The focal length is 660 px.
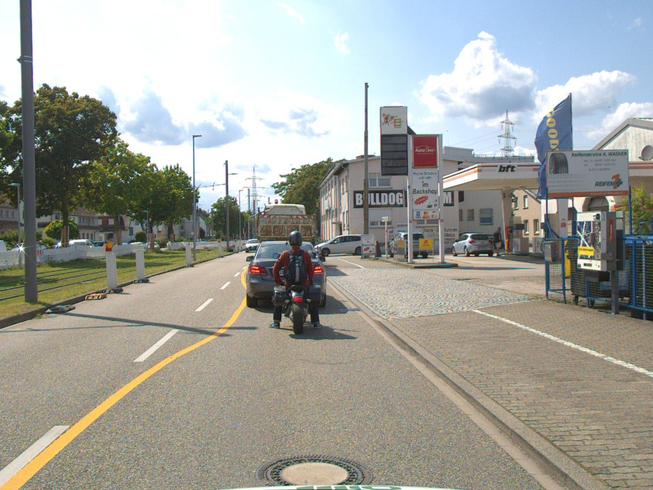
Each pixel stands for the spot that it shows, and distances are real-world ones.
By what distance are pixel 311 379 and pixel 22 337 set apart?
21.2 feet

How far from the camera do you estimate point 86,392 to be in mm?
6667

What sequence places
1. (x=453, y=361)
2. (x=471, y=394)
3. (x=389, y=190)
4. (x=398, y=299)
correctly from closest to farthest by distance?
(x=471, y=394) → (x=453, y=361) → (x=398, y=299) → (x=389, y=190)

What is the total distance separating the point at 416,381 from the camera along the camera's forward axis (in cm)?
732

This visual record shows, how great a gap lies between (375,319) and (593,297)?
424 cm

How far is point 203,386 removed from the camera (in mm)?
6964

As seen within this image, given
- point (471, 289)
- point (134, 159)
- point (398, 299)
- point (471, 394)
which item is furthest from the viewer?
point (134, 159)

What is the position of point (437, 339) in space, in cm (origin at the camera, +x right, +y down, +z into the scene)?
(163, 133, 975)

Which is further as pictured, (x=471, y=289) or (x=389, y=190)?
(x=389, y=190)

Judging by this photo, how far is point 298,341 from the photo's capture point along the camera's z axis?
33.1 ft

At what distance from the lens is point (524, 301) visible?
47.8ft

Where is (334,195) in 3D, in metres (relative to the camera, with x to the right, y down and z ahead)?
(0.84, -5.00, 70.41)

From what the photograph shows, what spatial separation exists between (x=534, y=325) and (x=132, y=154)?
57537mm

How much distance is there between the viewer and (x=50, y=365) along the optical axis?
27.3 ft

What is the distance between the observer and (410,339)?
9.96m

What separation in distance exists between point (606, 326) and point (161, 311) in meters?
9.19

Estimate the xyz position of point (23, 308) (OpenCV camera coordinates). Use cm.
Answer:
(-703, 141, 1513)

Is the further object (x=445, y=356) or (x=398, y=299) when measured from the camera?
(x=398, y=299)

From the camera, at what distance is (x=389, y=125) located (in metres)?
32.1

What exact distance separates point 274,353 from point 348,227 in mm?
50547

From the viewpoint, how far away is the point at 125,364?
8157mm

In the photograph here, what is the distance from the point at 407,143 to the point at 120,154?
4023 cm

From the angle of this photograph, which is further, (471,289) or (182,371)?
(471,289)
